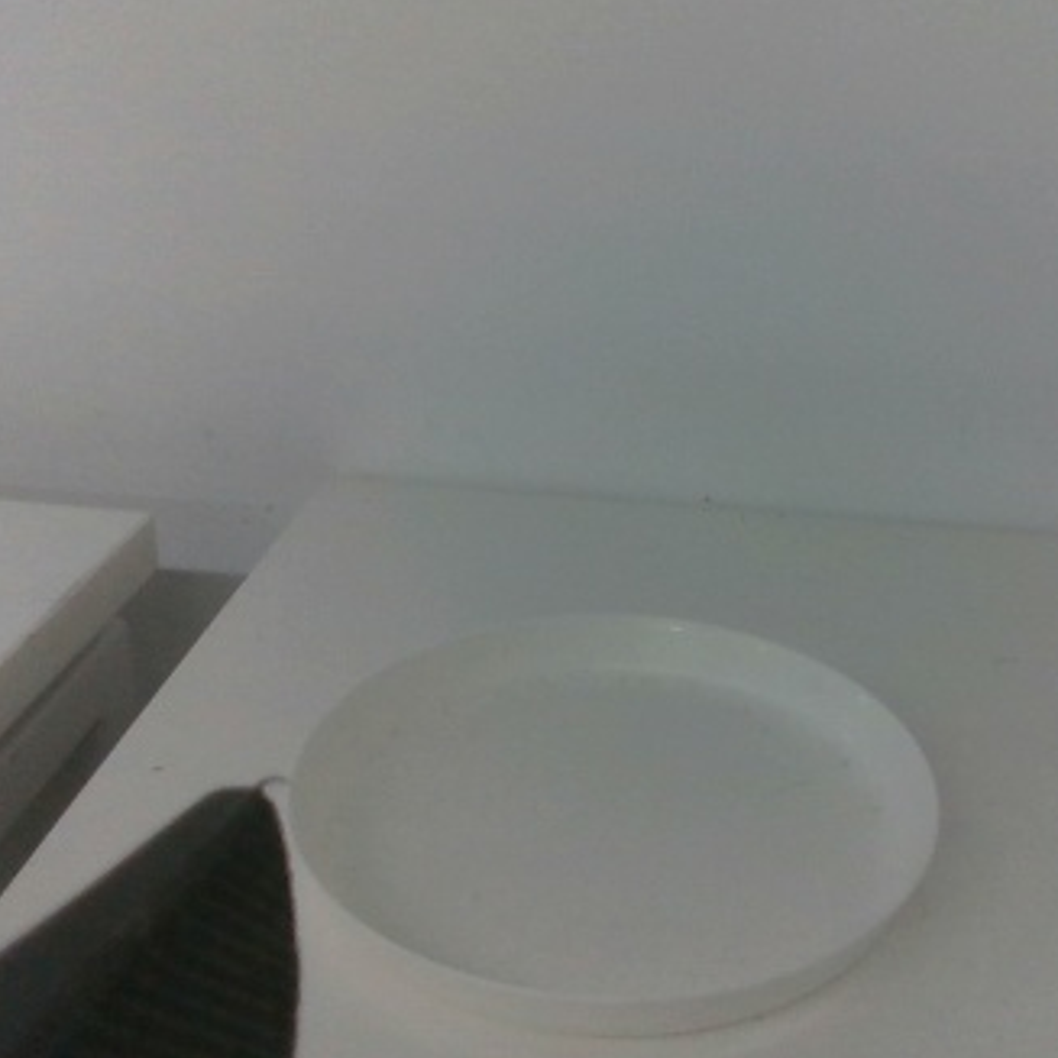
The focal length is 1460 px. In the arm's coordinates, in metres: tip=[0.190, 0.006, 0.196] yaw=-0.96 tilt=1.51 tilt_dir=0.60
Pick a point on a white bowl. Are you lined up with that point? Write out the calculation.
White bowl: at (613, 813)
Spot straight below the gripper: below the picture
Offset right in the picture ≈ -0.011 m
Offset up in the picture ≈ 0.259 m
Picture right, in the arm's axes = (cos(yaw), sin(yaw)) = (cos(-0.96), sin(-0.96)) = (0.574, -0.819)
Picture up, in the arm's axes = (-sin(yaw), cos(yaw)) = (0.819, 0.574)
Move = offset right × picture right + offset up × picture up = -0.011 × (0.574, -0.819) + 0.259 × (0.819, 0.574) = (0.206, 0.158) m
Target = tip + move = (0.190, 0.006) + (0.206, 0.158) = (0.396, 0.164) m
Length of the move = √(0.206² + 0.158²) = 0.260 m
Lined up (within 0.02 m)? 0.260 ≥ 0.02, so no
